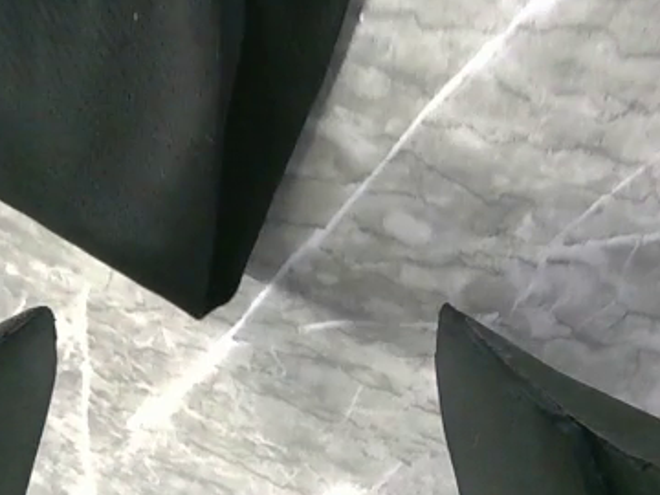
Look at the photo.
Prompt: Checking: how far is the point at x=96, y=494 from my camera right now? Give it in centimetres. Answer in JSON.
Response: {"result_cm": 23.8}

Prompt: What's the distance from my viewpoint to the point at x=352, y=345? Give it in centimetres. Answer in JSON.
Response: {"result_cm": 17.0}

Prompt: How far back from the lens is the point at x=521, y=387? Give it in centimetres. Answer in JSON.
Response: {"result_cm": 10.3}

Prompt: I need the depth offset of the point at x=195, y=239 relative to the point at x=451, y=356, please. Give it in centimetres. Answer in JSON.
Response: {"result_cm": 2.1}

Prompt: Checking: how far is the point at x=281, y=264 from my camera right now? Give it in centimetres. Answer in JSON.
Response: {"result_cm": 16.6}

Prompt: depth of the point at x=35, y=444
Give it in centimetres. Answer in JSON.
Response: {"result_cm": 13.3}

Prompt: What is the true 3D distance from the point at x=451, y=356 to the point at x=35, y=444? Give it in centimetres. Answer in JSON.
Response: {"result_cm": 8.1}

